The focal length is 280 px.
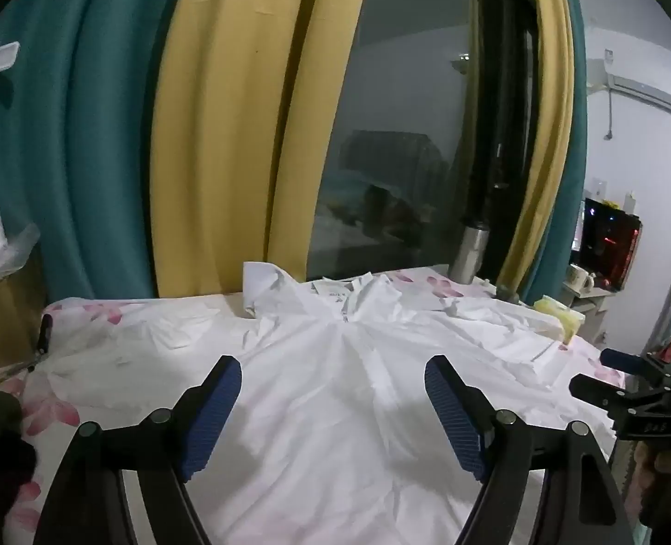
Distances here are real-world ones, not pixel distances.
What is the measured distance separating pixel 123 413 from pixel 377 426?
0.908 feet

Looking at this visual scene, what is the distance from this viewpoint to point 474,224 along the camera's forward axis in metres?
0.616

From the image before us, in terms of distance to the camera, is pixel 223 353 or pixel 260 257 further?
pixel 260 257

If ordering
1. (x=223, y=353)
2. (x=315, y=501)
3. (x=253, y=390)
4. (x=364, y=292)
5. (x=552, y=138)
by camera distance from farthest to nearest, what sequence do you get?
(x=552, y=138) → (x=364, y=292) → (x=223, y=353) → (x=253, y=390) → (x=315, y=501)

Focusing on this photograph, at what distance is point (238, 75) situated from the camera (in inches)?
12.57

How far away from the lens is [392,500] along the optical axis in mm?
188

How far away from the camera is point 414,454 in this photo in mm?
237

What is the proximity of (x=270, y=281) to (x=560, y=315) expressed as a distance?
0.570 metres

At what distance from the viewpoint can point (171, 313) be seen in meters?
0.394

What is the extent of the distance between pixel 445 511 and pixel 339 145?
32.76 inches

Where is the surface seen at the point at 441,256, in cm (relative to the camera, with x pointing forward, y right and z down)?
(124.6, 48.7, -7.5)

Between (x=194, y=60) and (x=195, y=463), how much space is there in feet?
1.359

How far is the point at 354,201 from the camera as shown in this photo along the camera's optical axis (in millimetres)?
869

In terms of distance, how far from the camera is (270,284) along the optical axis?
1.321ft

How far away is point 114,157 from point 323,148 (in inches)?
12.75

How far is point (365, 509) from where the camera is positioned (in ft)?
0.586

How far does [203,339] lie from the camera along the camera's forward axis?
0.361 meters

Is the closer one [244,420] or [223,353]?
[244,420]

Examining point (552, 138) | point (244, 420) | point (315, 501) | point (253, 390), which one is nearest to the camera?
point (315, 501)

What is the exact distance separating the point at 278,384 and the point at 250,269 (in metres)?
0.177

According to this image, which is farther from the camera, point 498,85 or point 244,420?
point 498,85

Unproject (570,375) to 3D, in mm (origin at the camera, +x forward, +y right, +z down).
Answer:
(345, 408, 175)

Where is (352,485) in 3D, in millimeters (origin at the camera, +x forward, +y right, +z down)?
(202, 15, 189)
